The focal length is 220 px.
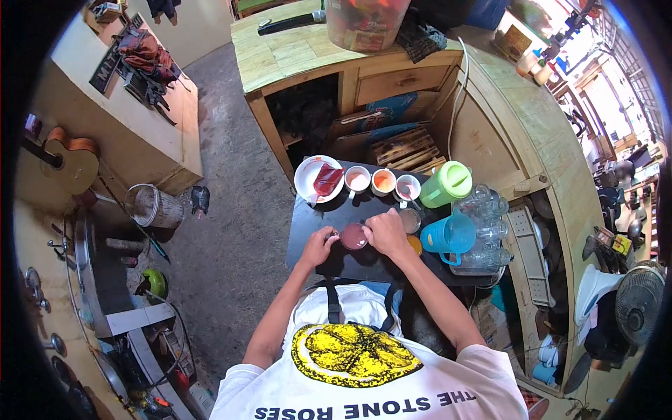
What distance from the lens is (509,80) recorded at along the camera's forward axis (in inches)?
20.97

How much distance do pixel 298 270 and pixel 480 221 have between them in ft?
2.265

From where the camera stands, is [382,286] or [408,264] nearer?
[408,264]

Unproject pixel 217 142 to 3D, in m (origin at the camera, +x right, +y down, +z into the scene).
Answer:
(-1.059, -0.568, 1.499)

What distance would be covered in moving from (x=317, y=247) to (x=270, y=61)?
0.552m

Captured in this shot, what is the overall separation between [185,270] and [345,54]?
5.551 feet

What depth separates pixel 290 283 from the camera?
0.493 metres

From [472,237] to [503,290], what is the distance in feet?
3.357

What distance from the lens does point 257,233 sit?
1375mm

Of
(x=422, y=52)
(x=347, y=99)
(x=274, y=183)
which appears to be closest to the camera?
(x=422, y=52)

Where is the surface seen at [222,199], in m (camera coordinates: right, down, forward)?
(-0.899, -0.086, 1.395)

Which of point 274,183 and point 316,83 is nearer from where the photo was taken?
point 316,83

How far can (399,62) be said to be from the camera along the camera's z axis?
0.561m

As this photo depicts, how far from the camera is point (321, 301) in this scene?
1.520 feet

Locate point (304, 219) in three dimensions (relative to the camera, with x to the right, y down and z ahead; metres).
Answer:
(-0.134, 0.028, 0.704)

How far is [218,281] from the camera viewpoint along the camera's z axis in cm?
127.9

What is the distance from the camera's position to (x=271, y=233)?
1387mm

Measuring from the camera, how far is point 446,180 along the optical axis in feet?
1.782

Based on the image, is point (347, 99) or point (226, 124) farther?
point (226, 124)

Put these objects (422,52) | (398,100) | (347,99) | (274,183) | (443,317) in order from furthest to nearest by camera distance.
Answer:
(274,183), (398,100), (347,99), (422,52), (443,317)

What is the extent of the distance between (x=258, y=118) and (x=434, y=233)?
629 mm

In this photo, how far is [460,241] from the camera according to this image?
0.536 metres

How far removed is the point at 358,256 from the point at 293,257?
209mm
